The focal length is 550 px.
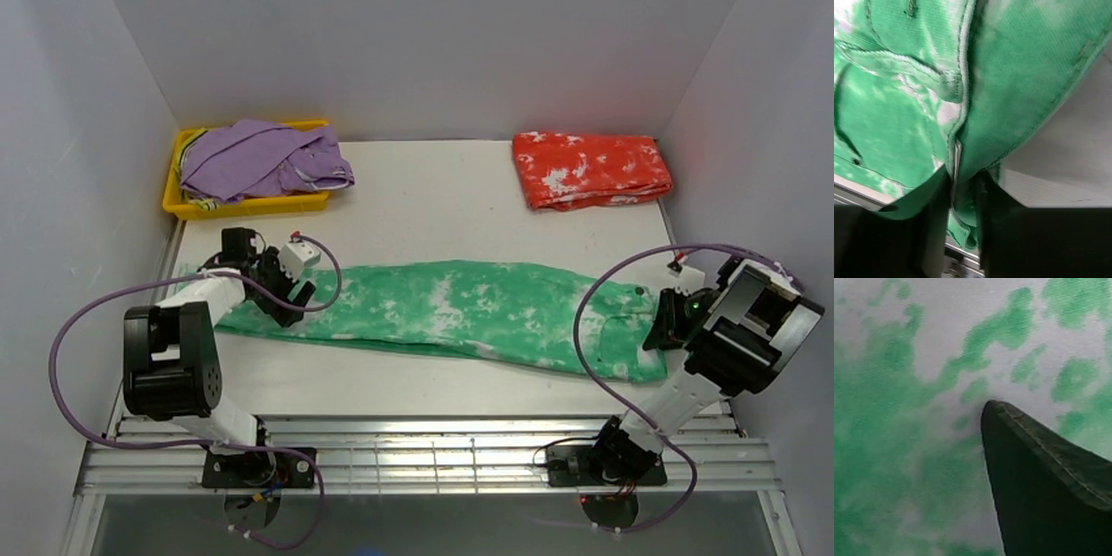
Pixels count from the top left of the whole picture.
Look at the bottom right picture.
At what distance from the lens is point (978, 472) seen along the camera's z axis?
0.157 metres

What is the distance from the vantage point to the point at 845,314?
0.134 metres

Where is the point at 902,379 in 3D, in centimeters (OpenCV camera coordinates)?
(-1.8, -1.0, 14.1)

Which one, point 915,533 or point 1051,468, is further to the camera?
point 915,533

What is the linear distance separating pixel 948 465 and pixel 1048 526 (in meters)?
0.053

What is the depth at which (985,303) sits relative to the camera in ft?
0.442

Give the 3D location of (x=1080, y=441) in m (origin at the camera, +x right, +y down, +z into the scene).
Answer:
(0.028, 0.006, 0.156)

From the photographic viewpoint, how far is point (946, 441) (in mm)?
151

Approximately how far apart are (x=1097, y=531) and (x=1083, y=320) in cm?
6.8

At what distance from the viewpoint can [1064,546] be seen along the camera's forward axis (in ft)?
0.320

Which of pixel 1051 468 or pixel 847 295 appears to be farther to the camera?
pixel 847 295

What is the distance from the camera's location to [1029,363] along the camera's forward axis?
0.468 ft

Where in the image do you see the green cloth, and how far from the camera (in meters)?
(885, 292), 0.132 meters

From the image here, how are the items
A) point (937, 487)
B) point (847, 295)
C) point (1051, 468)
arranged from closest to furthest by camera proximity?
point (1051, 468)
point (847, 295)
point (937, 487)

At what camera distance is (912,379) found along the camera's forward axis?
0.463 feet

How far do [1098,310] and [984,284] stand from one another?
0.029 metres

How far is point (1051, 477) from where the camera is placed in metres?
0.101

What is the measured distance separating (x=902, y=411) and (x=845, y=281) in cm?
3.7
